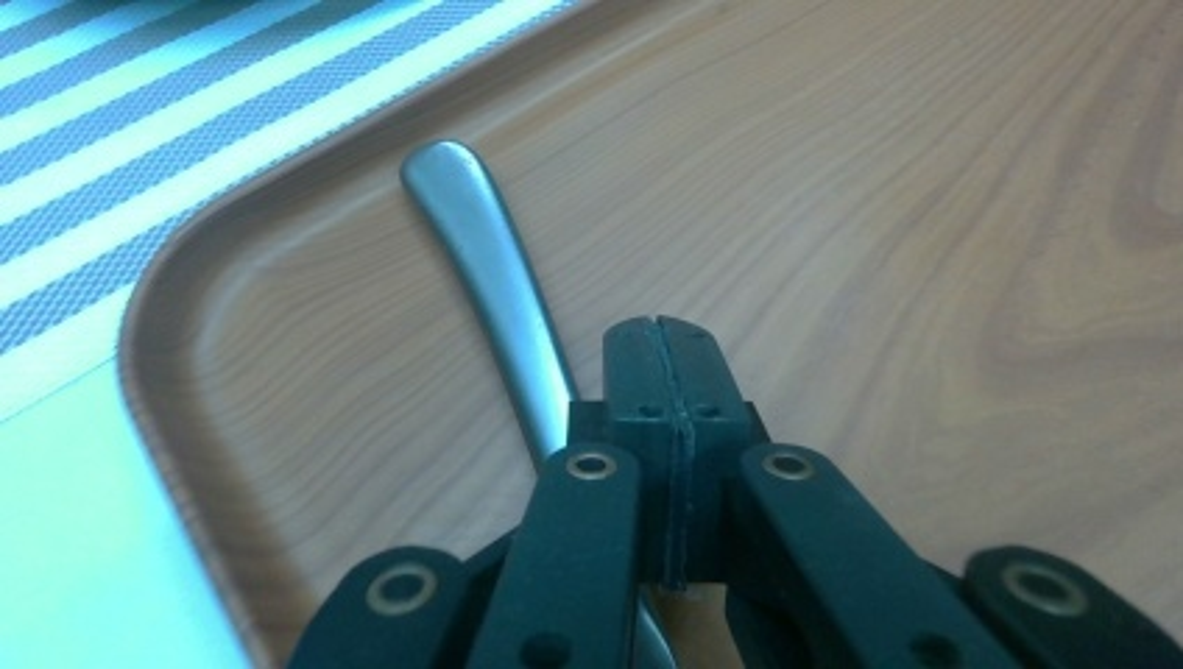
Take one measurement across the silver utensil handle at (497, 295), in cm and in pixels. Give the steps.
Physical span ≈ 1.3 cm
Endpoints: (476, 306), (534, 279)
Span in pixels = √((534 - 476)² + (306 - 279)²) = 64 px
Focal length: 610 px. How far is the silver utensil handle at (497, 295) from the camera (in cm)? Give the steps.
Depth = focal length · physical span / span in pixels = 610 · 1.3 / 64 = 12.4 cm
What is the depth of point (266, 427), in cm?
11.0
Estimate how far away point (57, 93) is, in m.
0.153
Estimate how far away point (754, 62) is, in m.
0.154
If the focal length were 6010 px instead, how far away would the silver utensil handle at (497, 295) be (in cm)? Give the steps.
Depth = focal length · physical span / span in pixels = 6010 · 1.3 / 64 = 122.1 cm
